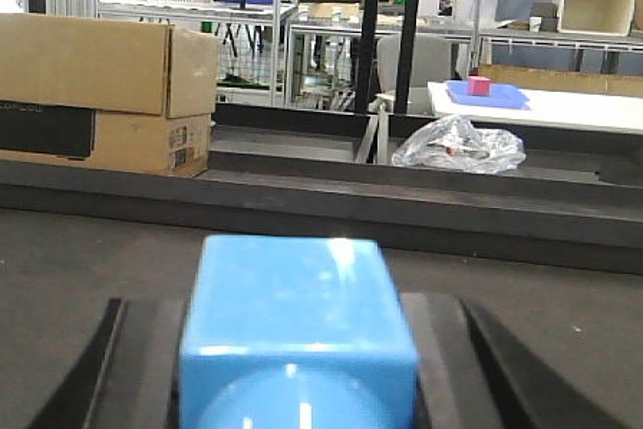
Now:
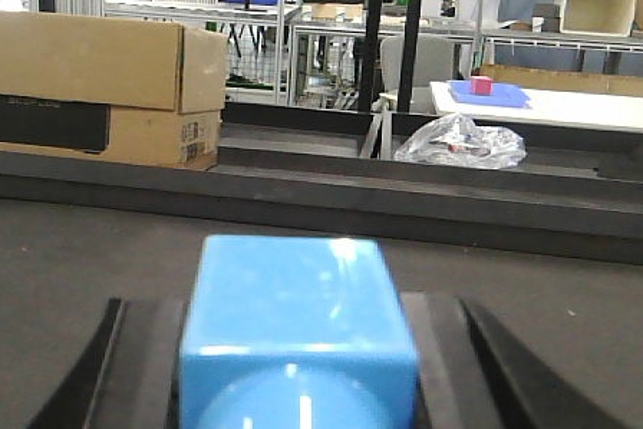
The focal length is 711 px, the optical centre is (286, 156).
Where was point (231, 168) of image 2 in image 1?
[222, 174]
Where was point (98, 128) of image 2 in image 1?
[82, 133]
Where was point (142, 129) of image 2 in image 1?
[128, 135]
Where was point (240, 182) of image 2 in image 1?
[230, 190]
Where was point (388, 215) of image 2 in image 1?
[384, 224]
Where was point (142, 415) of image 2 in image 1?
on the gripper
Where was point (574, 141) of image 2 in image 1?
[575, 143]
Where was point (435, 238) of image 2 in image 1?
[433, 248]
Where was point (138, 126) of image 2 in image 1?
[124, 132]
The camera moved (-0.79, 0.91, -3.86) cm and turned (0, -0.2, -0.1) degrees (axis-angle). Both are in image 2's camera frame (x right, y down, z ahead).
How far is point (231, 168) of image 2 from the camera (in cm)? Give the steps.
In image 1: (222, 174)
Lens distortion: small
Corrected for the turn = (222, 174) rotated by (0, 0.2, 0.1) degrees = (224, 174)
Disparity in x = 224 - 231 = -7 px, too small to triangulate
Depth ≈ 119.4 cm
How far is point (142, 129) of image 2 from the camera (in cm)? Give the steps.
In image 1: (128, 135)
Lens distortion: small
Corrected for the turn = (128, 135) rotated by (0, 0.2, 0.1) degrees = (131, 135)
Disparity in x = 131 - 142 = -11 px
Pixels from centre = 131 - 286 = -155 px
Depth = (focal length · move right - pixels from centre · move ahead) / disparity = (711 · (-0.79) - (-155) · (-3.86)) / (-11) = (-561.69 - 598.3) / (-11) = -1159.99 / (-11) = 105.5 cm
